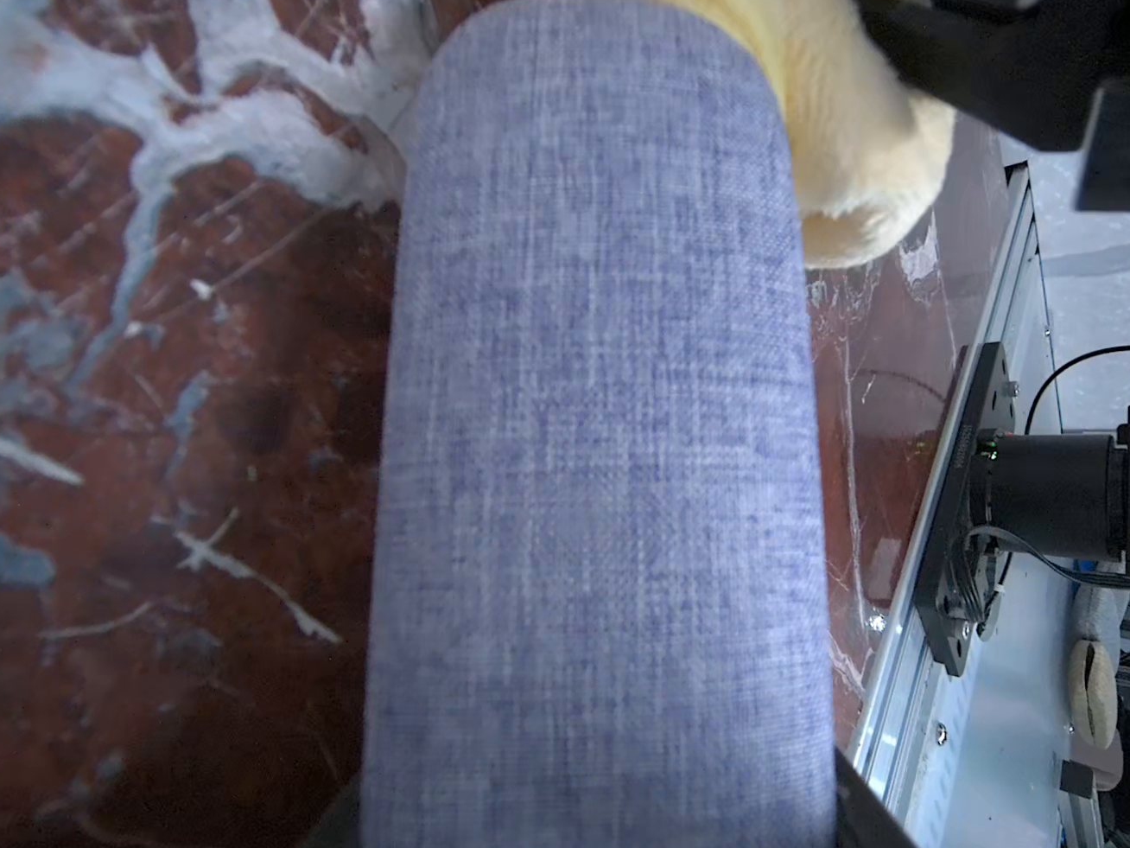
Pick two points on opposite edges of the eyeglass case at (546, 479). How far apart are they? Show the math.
Physical size ≈ 5.9 cm
Endpoints: (377, 479), (817, 479)
Size in pixels = 817 − 377 = 440 px
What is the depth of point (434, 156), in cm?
8.4
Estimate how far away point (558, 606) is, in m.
0.07
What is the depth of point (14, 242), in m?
0.07
